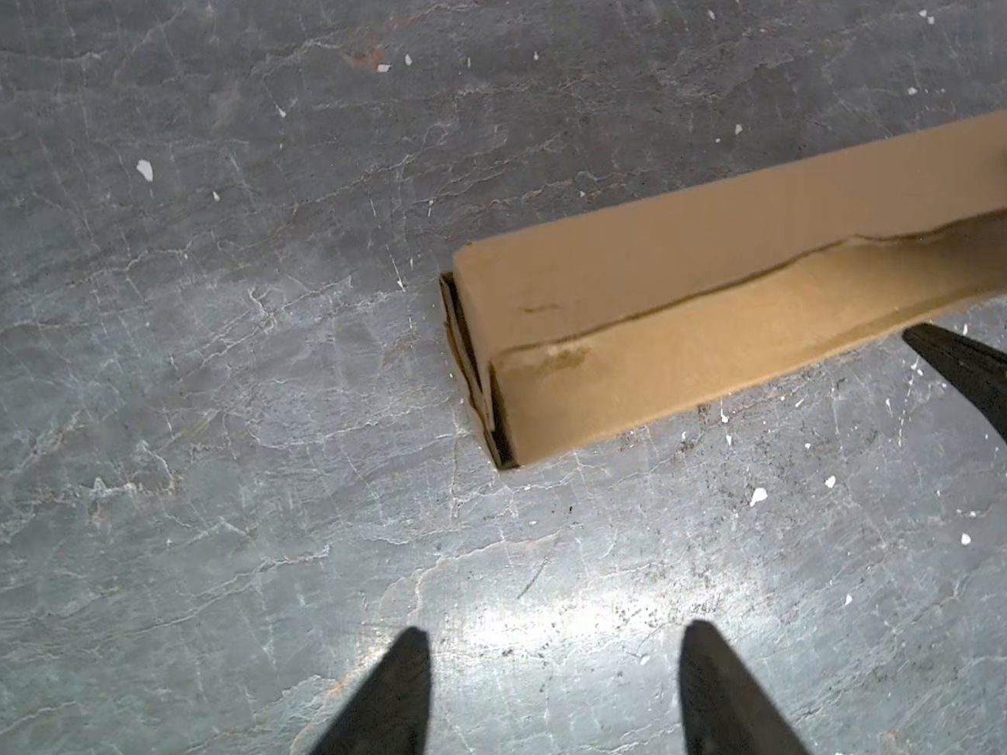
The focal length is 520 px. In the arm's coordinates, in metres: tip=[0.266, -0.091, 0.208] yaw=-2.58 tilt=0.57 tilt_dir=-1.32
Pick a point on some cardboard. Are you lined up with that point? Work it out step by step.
Cardboard: at (954, 209)
Going straight down, the gripper lands at: (480, 490)
Gap right in the picture: about 0.105 m
Gap up in the picture: about 0.090 m
Picture right, in the arm's axes = (cos(yaw), sin(yaw)) = (cos(-2.58), sin(-2.58)) = (-0.846, -0.533)
Picture up, in the arm's axes = (-sin(yaw), cos(yaw)) = (0.533, -0.846)
Move = gap right * picture right + gap up * picture up = 0.105 * (-0.846, -0.533) + 0.090 * (0.533, -0.846) = (-0.041, -0.132) m
Goal = tip + move = (0.266, -0.091) + (-0.041, -0.132) = (0.225, -0.223) m
Distance to move = sqrt((-0.041)^2 + (-0.132)^2) = 0.138 m
Lined up (within 0.02 m)? 0.138 >= 0.02, so no
